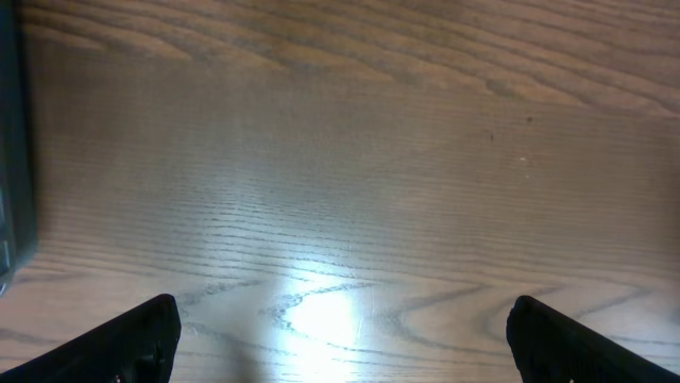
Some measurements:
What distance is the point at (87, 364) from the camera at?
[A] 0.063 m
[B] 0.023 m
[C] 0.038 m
A
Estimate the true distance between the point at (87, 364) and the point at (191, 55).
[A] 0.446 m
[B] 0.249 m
B
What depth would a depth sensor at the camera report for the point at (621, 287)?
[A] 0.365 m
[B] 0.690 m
A
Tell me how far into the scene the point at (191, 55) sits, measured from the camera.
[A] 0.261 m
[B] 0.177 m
A
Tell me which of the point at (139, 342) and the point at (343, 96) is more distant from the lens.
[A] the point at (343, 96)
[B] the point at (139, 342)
A
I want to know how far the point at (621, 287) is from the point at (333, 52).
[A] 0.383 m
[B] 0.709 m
A
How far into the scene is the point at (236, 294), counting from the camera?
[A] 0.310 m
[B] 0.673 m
A
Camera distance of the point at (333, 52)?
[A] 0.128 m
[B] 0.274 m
B
